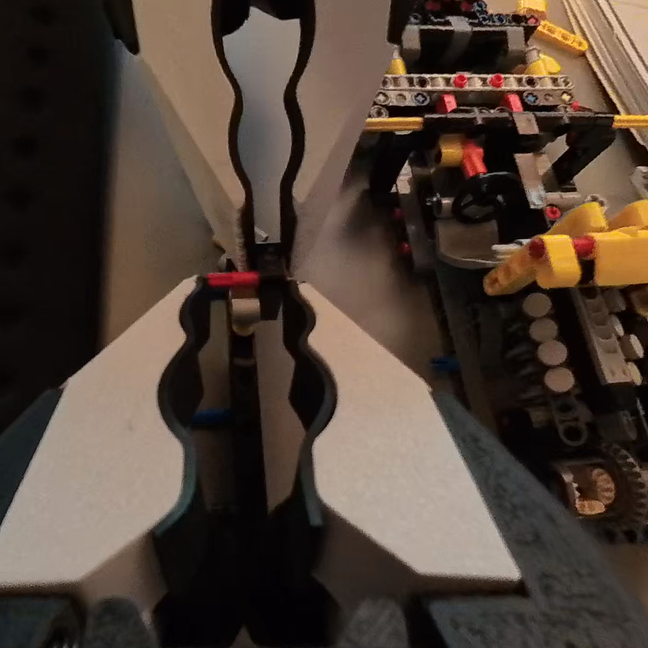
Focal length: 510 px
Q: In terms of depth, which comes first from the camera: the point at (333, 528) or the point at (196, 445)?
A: point at (333, 528)
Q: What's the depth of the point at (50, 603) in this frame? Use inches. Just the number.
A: 2.2
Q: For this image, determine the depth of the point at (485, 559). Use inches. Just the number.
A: 2.7
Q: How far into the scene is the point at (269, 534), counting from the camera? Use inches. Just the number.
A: 6.2
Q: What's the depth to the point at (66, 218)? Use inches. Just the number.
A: 6.6
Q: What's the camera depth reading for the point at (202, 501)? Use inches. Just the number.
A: 3.2
